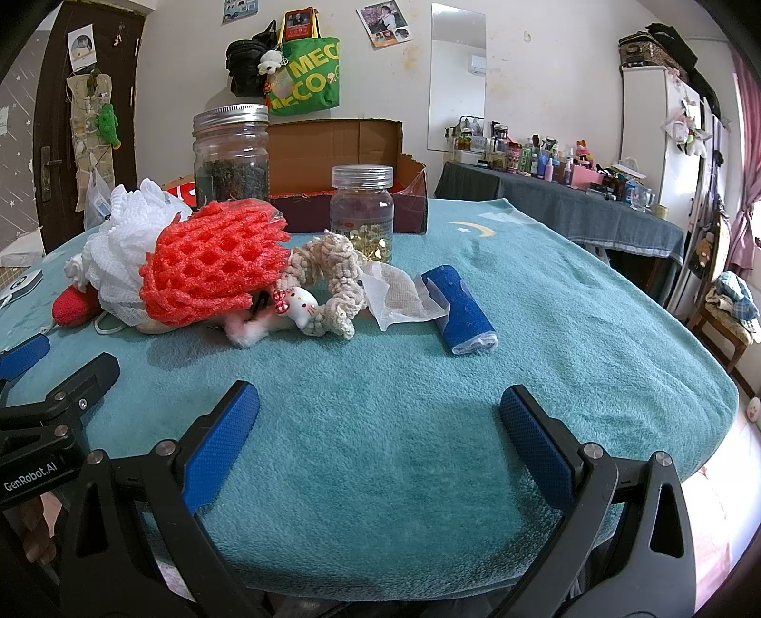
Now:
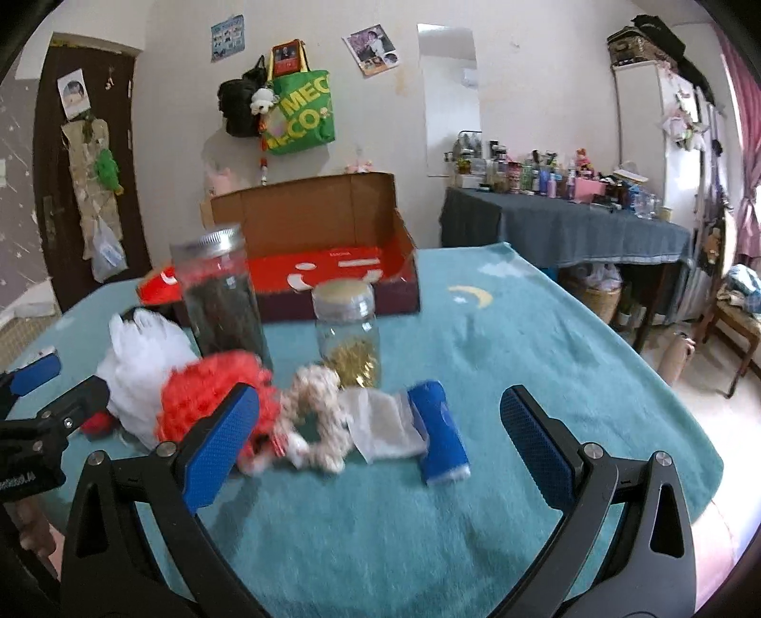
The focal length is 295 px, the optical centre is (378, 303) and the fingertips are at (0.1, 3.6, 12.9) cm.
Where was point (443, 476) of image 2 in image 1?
[470, 342]
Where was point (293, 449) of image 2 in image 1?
[299, 302]
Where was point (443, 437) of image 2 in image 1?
[465, 305]
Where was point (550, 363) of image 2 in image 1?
[558, 280]
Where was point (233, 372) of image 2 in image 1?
[247, 209]
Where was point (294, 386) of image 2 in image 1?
[305, 247]
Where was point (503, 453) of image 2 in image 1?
[529, 337]
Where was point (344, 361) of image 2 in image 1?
[356, 240]
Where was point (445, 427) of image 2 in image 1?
[465, 297]
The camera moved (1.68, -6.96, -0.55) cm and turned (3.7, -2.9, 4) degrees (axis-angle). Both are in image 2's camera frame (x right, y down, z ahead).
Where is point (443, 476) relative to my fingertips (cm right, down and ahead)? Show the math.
Same point in image 1: (470, 342)
Lens distortion: too large to triangulate
Depth by eye ≈ 13.7 cm
Right of the camera ≈ 3.6 cm
Down from the camera ≈ 9.4 cm
Offset = (right, down, depth) - fingertips = (3.6, 9.4, 13.7) - (0.1, 3.6, 12.9) = (3.5, 5.8, 0.8) cm
Between the fingers? no
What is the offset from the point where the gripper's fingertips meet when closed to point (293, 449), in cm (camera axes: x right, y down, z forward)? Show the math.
Same point in image 1: (299, 302)
Lens distortion: too large to triangulate
Depth by eye ≈ 14.2 cm
Right of the camera ≈ -4.6 cm
Down from the camera ≈ 8.0 cm
Offset = (right, down, depth) - fingertips = (-4.6, 8.0, 14.2) - (0.1, 3.6, 12.9) = (-4.7, 4.4, 1.3) cm
Between the fingers? no
